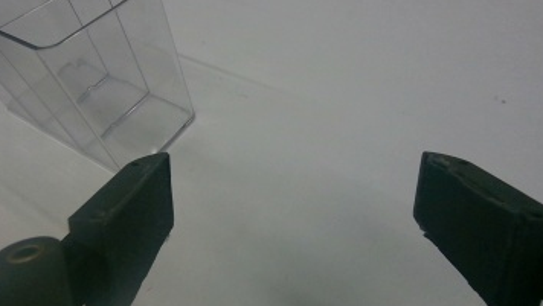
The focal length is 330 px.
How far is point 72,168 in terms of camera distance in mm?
194

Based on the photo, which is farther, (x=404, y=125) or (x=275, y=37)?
(x=275, y=37)

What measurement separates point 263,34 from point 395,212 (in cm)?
18.1

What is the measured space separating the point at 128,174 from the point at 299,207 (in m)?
0.108

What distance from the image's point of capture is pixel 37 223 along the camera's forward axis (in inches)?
6.76

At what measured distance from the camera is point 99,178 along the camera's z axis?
0.188 meters

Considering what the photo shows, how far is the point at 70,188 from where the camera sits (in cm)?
18.5

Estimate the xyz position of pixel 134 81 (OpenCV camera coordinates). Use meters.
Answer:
(-0.067, -0.035, 0.159)

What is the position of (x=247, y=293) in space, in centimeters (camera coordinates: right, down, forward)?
(-1.1, 6.3, 14.8)

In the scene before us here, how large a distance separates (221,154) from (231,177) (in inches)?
0.70

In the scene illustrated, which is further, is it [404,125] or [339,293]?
[404,125]

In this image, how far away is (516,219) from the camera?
0.213ft

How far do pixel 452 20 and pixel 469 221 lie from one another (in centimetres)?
25.7

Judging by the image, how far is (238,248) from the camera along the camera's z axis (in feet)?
0.527

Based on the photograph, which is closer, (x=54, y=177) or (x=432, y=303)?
(x=432, y=303)

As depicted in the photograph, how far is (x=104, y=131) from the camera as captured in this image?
16.1 centimetres

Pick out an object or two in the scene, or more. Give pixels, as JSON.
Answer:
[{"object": "clear organizer", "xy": [78, 67]}]

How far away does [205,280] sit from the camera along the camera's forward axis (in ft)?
0.497
